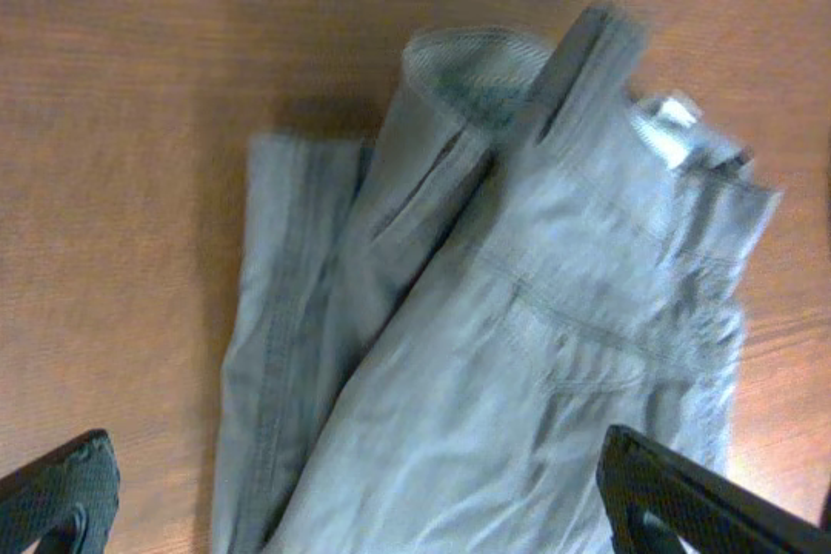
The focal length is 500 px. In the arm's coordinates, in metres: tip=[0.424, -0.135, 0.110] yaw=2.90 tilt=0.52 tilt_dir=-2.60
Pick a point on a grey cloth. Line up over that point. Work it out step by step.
Grey cloth: at (402, 305)
Going straight down, the gripper lands at: (252, 335)
Offset right in the image: about 0.064 m
Offset up in the image: about 0.011 m
Image right, in the arm's axes = (cos(yaw), sin(yaw)) = (cos(2.90), sin(2.90)) = (-0.971, 0.239)
Image up, in the arm's axes = (-sin(yaw), cos(yaw)) = (-0.239, -0.971)
Move = offset right * image right + offset up * image up = 0.064 * (-0.971, 0.239) + 0.011 * (-0.239, -0.971) = (-0.065, 0.005) m
New position = tip + move = (0.424, -0.135) + (-0.065, 0.005) = (0.359, -0.130) m
Length of the move = sqrt((-0.065)^2 + 0.005^2) = 0.065 m
Lined up to begin with (within 0.02 m)? 0.065 >= 0.02, so no
